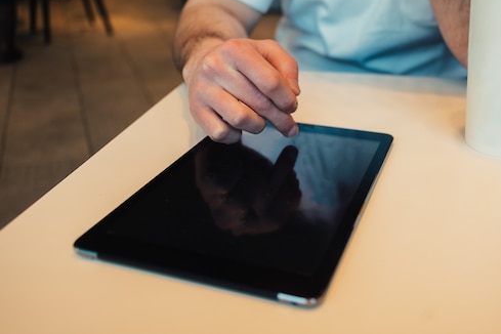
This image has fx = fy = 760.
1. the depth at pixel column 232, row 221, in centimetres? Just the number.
54.9
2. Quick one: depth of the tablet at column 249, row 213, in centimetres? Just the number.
55.9
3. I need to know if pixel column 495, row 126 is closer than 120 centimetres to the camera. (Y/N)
Y
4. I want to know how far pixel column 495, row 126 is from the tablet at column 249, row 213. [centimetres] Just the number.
23.9
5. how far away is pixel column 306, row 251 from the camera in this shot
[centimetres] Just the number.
51.8
